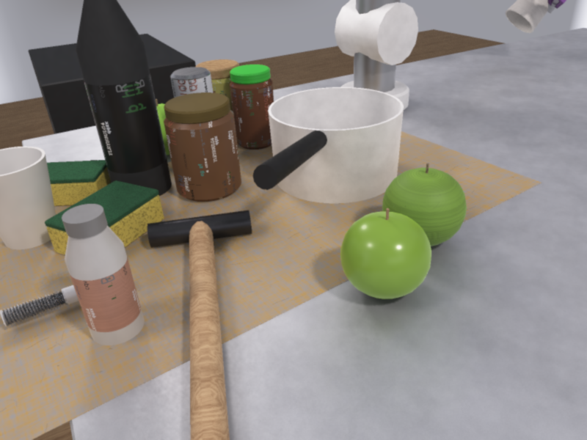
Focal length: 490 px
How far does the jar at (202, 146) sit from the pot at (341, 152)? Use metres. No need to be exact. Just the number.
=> 0.16
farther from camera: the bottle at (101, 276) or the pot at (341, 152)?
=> pot
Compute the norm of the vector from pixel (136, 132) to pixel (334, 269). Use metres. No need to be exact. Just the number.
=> 0.29
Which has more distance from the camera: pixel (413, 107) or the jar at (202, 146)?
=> pixel (413, 107)
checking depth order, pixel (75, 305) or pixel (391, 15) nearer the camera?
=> pixel (75, 305)
